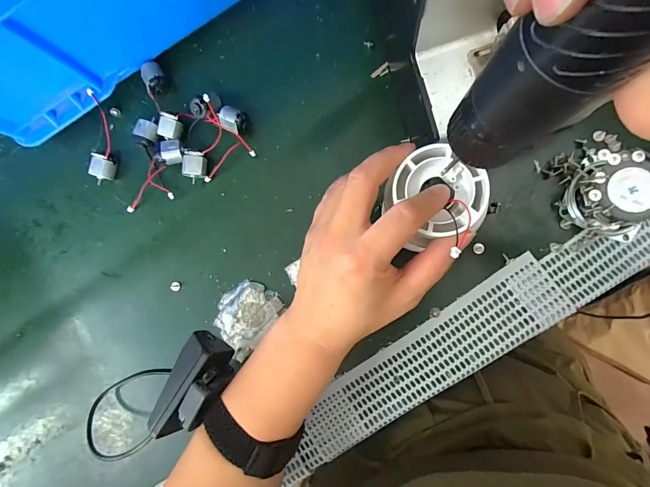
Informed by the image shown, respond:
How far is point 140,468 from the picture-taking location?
1.095 feet

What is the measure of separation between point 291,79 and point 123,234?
20.8cm

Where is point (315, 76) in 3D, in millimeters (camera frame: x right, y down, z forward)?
(-8, -146, 304)

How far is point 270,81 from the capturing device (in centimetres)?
30.9

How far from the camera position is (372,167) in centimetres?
19.7

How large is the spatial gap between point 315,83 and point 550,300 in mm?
259

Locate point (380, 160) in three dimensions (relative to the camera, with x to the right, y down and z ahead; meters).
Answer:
(0.032, -0.047, 0.200)

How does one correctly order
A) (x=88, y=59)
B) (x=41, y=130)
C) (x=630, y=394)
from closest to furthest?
(x=88, y=59) < (x=41, y=130) < (x=630, y=394)

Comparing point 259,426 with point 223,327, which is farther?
point 223,327

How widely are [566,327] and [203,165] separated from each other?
0.913 metres

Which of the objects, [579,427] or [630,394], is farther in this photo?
[630,394]

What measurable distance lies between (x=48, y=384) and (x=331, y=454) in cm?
29.1

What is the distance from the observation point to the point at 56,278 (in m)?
0.336

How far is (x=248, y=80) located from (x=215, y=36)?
0.048m

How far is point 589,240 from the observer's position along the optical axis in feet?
0.868

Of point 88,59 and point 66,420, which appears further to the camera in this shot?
point 66,420

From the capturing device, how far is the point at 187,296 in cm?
31.3

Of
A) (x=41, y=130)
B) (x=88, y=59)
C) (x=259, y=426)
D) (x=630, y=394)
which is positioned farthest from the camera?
(x=630, y=394)

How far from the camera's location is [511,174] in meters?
0.276

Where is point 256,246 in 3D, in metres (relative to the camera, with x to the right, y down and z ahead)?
(-0.060, 0.002, 0.306)

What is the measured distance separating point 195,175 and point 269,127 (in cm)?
7.6

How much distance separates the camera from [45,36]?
0.798ft

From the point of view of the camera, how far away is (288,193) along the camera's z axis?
0.988ft
